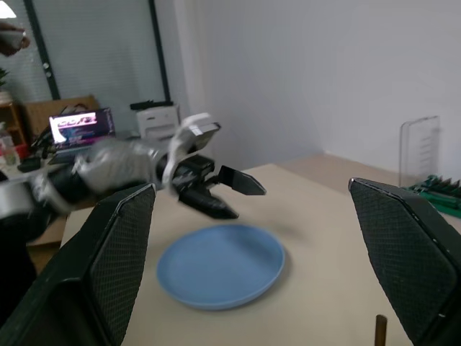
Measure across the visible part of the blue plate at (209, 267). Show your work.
Real span ≈ 18.1 cm
Opposite edges: (157, 267), (282, 267)
Apparent span = 282 − 157 = 125 px
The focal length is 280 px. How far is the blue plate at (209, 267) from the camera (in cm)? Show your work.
Distance = focal length × real span ÷ apparent span = 280 × 18.1 ÷ 125 = 40.5 cm
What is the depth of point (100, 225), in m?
0.067
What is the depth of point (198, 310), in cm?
36.3
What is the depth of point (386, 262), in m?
0.080
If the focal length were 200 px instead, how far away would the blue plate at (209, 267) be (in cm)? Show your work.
Distance = focal length × real span ÷ apparent span = 200 × 18.1 ÷ 125 = 29.0 cm
